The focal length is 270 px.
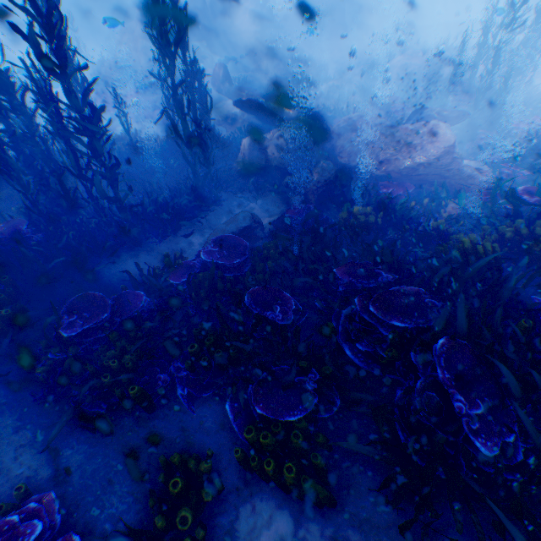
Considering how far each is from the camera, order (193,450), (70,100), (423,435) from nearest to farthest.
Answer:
(423,435) < (193,450) < (70,100)

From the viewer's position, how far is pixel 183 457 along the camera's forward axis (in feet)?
11.4

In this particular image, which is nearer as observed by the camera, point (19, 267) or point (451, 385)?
point (451, 385)

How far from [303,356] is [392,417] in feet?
4.82

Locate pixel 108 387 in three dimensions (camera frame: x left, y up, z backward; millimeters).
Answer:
(2621, -1895, -4379)

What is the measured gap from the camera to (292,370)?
12.7ft

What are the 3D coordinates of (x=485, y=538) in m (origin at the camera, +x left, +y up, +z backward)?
(-1.88, -2.35, -2.37)

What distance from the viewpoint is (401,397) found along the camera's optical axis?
319cm

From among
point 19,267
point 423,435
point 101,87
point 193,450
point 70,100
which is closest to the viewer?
point 423,435

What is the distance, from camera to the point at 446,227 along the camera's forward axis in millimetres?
6695

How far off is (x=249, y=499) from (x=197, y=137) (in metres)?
9.30

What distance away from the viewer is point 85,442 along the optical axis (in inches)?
159

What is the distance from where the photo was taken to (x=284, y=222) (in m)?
8.80

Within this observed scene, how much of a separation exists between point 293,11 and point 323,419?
2117 inches

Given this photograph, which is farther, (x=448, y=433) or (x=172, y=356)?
(x=172, y=356)

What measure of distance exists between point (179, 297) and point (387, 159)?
28.5ft

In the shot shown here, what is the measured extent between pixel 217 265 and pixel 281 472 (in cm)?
476

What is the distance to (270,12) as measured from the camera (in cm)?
3228

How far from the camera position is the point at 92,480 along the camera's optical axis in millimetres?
3678

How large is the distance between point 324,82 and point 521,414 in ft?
114

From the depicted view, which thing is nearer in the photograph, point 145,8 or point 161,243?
point 161,243

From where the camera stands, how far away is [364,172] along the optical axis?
10.7 m

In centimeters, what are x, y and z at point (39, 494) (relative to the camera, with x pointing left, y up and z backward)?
(283, -275, -331)
